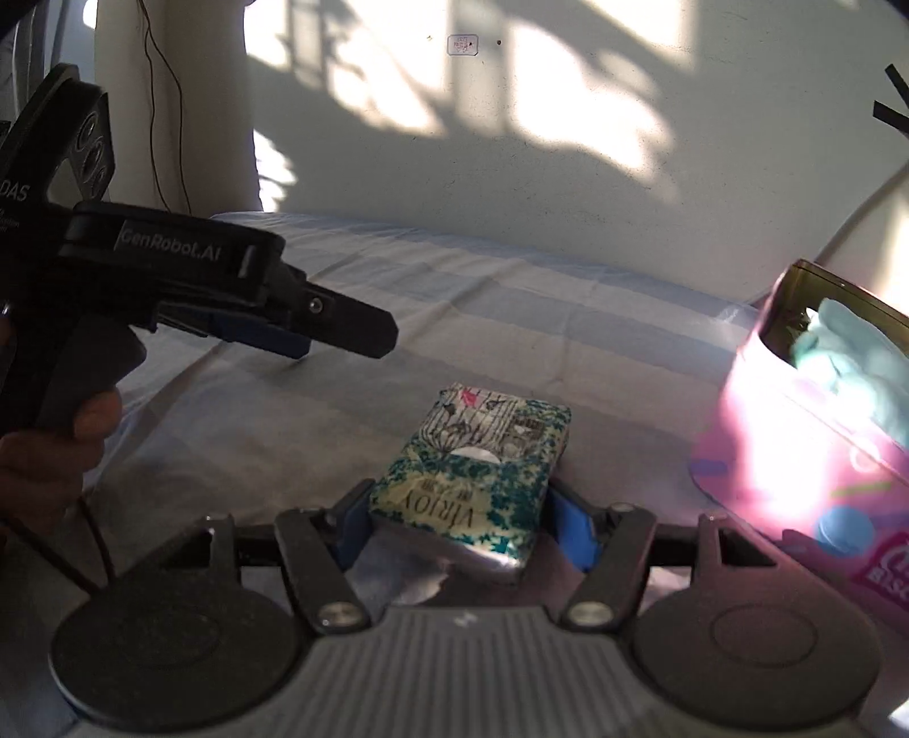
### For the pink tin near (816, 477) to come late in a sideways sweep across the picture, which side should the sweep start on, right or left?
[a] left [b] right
[a] left

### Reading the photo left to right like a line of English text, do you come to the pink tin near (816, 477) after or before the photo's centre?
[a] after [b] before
[a] after

